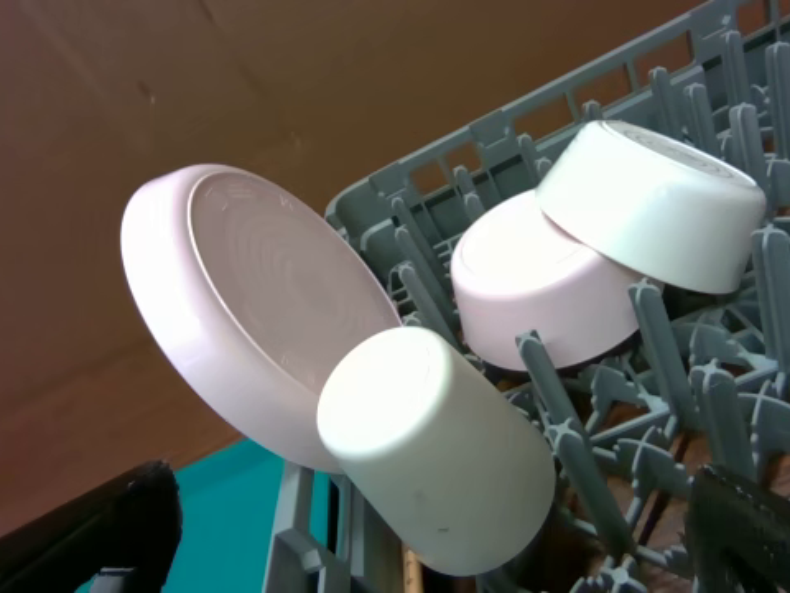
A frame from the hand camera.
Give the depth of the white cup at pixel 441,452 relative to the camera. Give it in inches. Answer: 7.0 in
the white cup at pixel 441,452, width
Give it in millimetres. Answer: 60 mm
